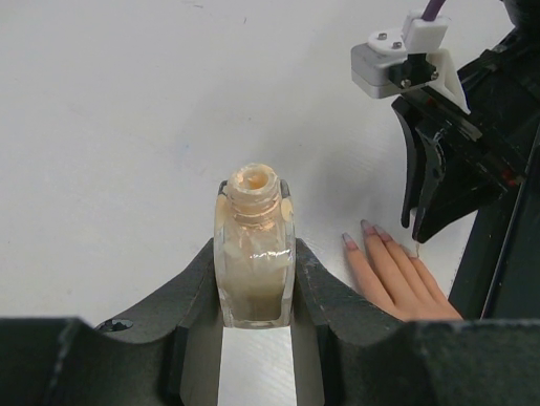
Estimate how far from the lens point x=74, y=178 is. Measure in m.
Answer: In camera coordinates, point x=74, y=178 has a depth of 0.422 meters.
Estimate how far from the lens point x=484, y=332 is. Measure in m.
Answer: In camera coordinates, point x=484, y=332 has a depth of 0.034 meters.
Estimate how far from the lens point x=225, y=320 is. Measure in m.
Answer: In camera coordinates, point x=225, y=320 has a depth of 0.124 meters.
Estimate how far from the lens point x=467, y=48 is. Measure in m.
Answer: In camera coordinates, point x=467, y=48 has a depth of 0.525 meters.
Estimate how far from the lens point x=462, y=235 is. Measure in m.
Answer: In camera coordinates, point x=462, y=235 has a depth of 0.415 meters.
